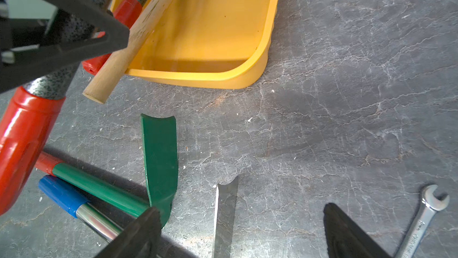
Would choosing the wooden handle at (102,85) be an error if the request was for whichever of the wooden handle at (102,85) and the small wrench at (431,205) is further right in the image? yes
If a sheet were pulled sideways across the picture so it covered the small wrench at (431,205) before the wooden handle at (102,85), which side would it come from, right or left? right
